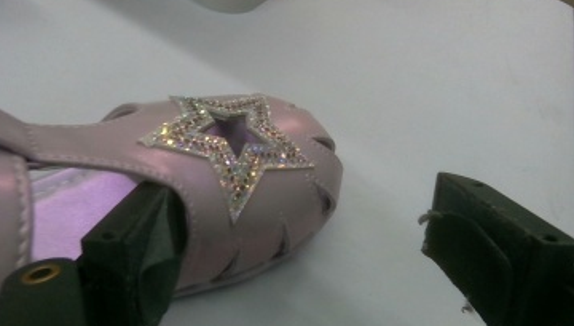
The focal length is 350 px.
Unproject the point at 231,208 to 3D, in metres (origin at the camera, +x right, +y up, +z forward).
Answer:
(-0.016, -0.013, 0.097)

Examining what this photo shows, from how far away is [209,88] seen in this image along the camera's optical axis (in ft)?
0.589

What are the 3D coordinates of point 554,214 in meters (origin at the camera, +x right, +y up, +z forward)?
(0.143, -0.028, 0.189)

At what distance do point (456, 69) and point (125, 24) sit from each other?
217 millimetres

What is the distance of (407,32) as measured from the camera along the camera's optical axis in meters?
0.258

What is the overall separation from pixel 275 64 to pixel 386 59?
0.260 ft

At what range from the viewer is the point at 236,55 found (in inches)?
7.86

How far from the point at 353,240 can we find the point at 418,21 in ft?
0.656

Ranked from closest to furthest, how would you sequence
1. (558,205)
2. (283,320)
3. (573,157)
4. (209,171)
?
(209,171) < (283,320) < (558,205) < (573,157)

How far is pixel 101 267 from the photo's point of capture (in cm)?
6.0

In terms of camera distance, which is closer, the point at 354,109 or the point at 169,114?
the point at 169,114

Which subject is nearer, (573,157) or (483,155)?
(483,155)

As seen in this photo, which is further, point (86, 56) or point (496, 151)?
point (496, 151)

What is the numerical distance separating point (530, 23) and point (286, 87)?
0.864ft

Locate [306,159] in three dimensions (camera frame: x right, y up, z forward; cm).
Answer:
(0.6, 0.1, 11.4)

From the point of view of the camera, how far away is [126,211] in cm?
6.8

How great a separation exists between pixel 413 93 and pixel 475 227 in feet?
0.511

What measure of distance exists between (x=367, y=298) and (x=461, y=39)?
0.739 feet

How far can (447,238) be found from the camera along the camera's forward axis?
8.9 cm

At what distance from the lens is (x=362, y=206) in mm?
162

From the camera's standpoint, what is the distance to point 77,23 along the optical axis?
0.184m

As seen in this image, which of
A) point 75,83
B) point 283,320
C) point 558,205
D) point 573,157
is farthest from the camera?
point 573,157

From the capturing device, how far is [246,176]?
0.330ft
